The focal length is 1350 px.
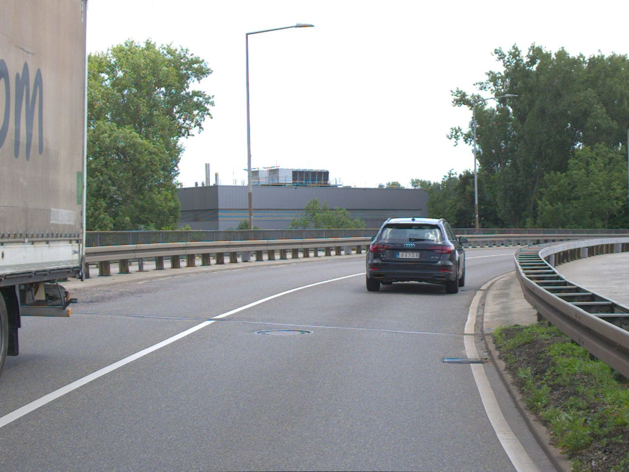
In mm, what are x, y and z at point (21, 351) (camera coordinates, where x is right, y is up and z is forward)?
(-2551, -1005, 11741)

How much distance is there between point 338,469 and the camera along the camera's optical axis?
843 centimetres

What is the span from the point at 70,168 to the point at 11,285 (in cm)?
228

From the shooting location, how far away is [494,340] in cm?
1646

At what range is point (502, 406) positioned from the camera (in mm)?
10975

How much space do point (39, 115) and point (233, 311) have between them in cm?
931

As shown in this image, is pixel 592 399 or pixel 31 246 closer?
pixel 592 399

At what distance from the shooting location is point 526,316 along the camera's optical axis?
18507mm

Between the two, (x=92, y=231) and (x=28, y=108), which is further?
(x=92, y=231)

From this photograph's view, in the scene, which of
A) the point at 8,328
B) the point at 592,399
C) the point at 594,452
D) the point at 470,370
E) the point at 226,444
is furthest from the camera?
the point at 470,370

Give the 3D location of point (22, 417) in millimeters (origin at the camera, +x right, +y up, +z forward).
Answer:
(-2288, -1411, 10556)

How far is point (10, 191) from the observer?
10986 millimetres

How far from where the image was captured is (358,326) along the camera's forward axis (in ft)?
60.9

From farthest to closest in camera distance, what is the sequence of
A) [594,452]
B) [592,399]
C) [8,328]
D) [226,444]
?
[8,328]
[592,399]
[226,444]
[594,452]

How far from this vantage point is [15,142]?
1113 centimetres

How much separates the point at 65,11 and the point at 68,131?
1127 millimetres

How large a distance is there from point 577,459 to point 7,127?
17.8ft

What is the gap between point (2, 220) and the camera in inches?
422

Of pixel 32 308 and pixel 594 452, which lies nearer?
pixel 594 452

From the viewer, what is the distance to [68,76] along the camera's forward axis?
13.0m

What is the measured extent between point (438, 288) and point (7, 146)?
1646 centimetres

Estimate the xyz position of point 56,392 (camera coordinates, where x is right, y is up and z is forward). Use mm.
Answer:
(-2278, -1366, 11867)

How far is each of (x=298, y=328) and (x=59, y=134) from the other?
6447mm
